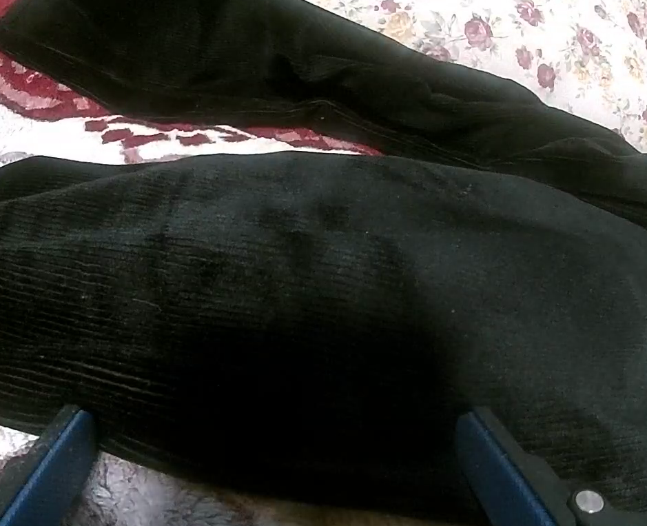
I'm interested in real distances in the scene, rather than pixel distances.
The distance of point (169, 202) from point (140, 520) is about 115 mm.
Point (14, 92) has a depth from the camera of 246 mm.
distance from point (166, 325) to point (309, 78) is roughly 212 mm
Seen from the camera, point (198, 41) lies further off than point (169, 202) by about 105 mm.
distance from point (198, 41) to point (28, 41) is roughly 156 mm
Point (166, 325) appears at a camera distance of 108 mm.
